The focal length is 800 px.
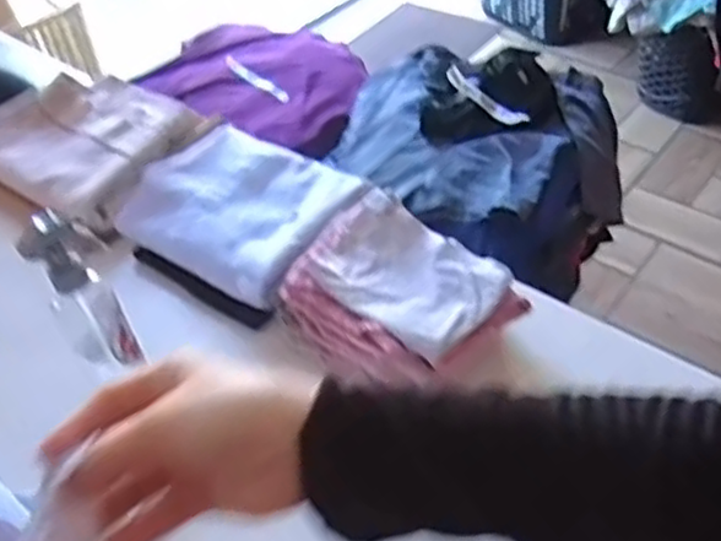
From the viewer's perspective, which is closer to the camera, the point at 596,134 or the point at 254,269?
the point at 254,269

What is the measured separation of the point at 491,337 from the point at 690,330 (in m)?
1.19

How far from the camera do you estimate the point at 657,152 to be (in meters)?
2.07

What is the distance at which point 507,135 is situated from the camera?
1084 mm

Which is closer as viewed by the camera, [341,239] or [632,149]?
[341,239]

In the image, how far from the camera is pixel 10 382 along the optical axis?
2.775 feet

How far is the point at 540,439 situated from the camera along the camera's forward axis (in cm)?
31.2

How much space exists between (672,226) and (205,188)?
1339 millimetres

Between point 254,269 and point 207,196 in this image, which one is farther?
point 207,196

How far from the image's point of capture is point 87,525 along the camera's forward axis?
1.137 ft

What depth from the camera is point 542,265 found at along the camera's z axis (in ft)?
3.55

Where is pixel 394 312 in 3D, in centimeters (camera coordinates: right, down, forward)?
(3.3, 3.8, 73.2)

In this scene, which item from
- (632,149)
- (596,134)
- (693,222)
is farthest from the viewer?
(632,149)

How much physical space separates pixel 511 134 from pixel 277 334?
48.1 cm

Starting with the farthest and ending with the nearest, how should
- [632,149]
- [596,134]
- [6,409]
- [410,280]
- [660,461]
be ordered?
[632,149] > [596,134] > [6,409] > [410,280] > [660,461]

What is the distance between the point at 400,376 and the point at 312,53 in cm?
104.9

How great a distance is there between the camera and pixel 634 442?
30.6 cm

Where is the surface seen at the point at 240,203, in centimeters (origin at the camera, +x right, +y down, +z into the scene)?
(-12.4, -7.2, 87.4)

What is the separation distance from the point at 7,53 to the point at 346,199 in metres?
0.67

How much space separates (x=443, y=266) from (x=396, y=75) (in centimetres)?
65.3

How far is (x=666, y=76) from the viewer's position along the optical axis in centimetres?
211.4

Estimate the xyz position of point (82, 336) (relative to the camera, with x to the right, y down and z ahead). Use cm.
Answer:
(-23.7, 5.7, 73.7)

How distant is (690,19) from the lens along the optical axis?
1.85 meters
